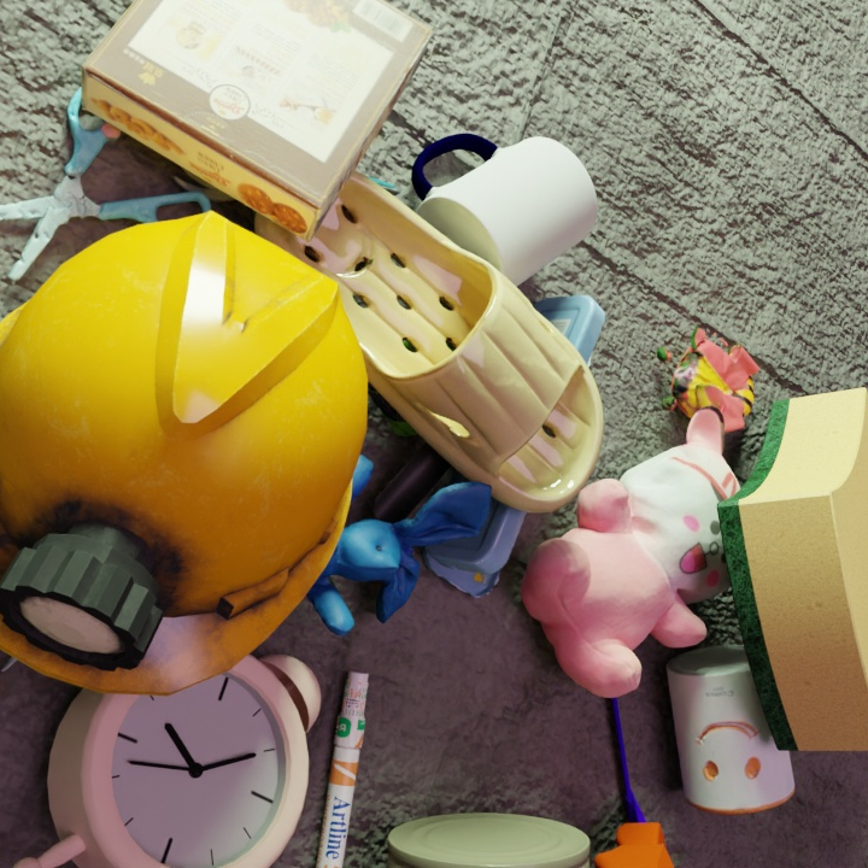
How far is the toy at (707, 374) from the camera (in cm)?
87.6
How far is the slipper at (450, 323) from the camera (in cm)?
64.9
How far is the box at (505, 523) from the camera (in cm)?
75.3
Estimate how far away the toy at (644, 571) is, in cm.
79.6
